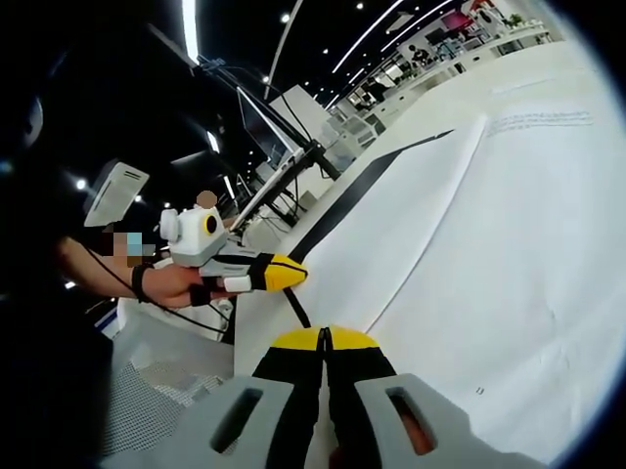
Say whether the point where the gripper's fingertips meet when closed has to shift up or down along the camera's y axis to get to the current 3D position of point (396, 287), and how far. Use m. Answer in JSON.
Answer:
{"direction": "up", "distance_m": 0.031}

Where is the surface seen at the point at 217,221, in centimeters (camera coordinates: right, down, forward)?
(-13.8, -2.4, 25.0)

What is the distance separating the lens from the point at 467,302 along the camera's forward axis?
0.074 metres

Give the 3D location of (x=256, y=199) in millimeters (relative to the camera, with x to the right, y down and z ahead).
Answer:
(-154, -94, 472)

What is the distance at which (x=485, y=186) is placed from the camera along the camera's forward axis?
0.109 metres

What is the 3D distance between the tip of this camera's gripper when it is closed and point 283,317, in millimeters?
111

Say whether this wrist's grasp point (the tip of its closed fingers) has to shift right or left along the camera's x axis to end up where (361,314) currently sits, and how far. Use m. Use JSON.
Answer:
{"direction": "right", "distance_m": 0.022}

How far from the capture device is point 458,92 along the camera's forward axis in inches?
13.67

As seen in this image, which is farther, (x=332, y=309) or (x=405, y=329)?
(x=332, y=309)

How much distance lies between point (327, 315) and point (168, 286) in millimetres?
226

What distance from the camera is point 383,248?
6.46 inches

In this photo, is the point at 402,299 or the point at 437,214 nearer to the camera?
the point at 402,299

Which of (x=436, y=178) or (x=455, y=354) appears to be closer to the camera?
(x=455, y=354)

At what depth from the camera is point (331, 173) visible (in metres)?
0.653

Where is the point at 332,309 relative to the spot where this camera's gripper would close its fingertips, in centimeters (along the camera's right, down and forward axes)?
(0.5, -0.6, 3.1)

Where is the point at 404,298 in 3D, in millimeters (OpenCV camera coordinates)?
(48, 34, 109)

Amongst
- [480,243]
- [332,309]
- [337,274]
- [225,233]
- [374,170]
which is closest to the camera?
[480,243]

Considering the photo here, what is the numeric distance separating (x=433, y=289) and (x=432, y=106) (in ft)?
1.845

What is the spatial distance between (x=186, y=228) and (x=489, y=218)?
28.6 cm

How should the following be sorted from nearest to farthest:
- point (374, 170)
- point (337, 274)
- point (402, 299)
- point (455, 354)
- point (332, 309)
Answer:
point (455, 354) → point (402, 299) → point (332, 309) → point (337, 274) → point (374, 170)

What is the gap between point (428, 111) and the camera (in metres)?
0.405

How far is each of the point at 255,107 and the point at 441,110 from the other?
1.425 ft

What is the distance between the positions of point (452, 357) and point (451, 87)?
773mm

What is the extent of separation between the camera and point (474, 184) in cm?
12.0

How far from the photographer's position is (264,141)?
22.99 inches

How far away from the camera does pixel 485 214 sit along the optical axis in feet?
0.315

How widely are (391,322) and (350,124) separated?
346.8cm
